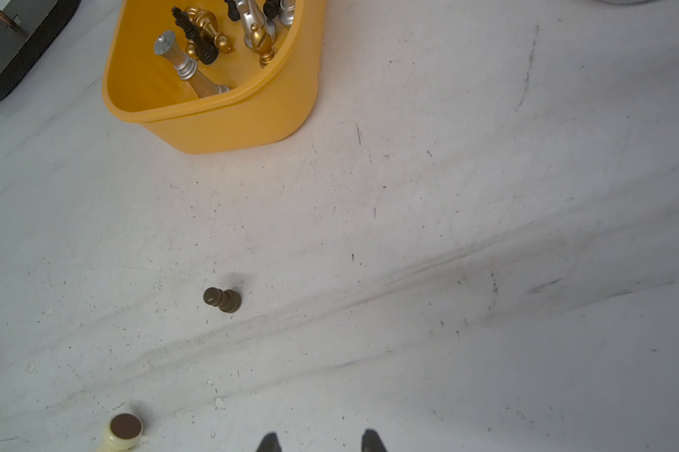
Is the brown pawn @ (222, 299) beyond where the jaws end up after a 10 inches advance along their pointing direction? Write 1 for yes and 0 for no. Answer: 0
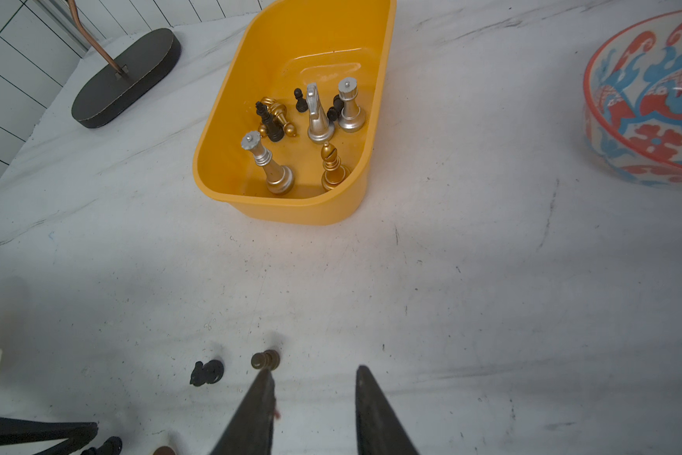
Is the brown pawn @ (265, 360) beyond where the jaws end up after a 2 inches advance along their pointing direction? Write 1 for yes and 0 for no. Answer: 1
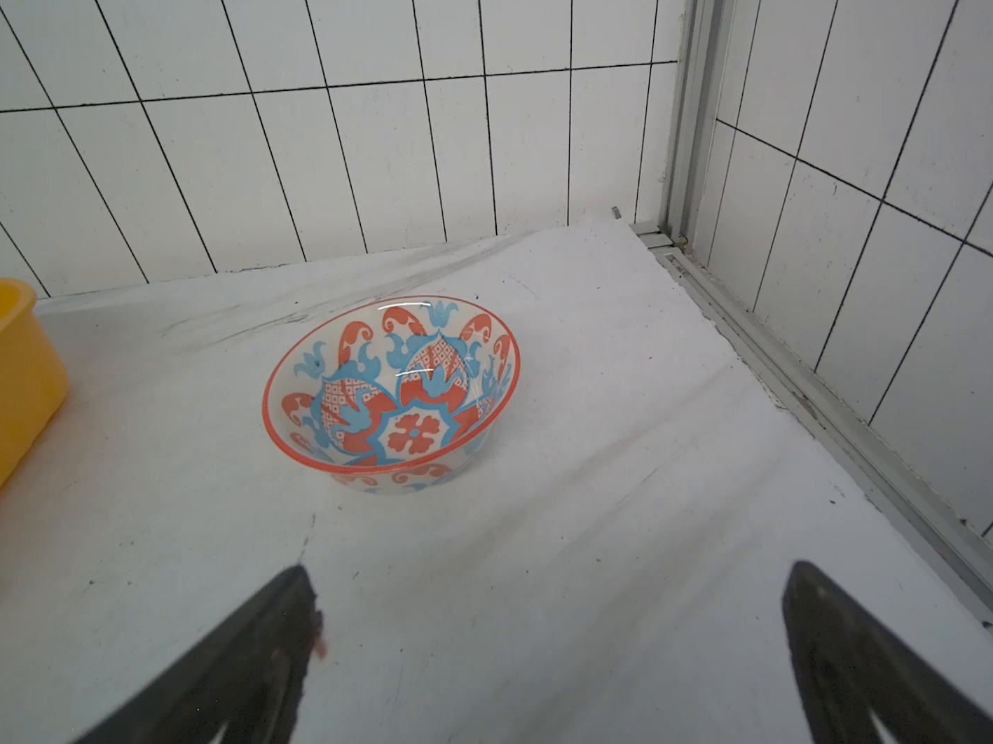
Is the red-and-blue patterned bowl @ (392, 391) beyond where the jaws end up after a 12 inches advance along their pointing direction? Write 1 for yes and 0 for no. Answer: 0
